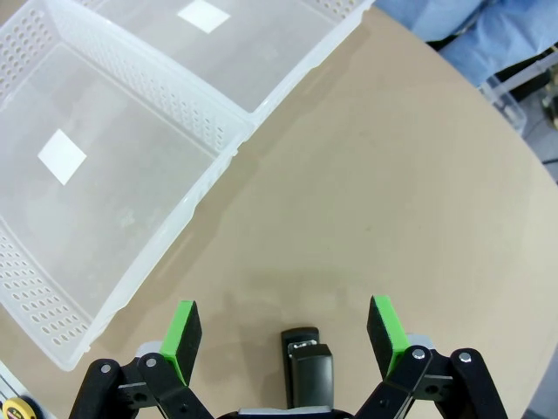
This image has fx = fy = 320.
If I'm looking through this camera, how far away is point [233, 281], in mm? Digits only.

261

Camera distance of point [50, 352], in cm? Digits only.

15.9

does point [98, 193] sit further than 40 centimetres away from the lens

No

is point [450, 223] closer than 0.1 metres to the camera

No

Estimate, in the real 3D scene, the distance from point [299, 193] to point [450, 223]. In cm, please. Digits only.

16.6

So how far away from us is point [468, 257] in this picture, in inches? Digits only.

11.8

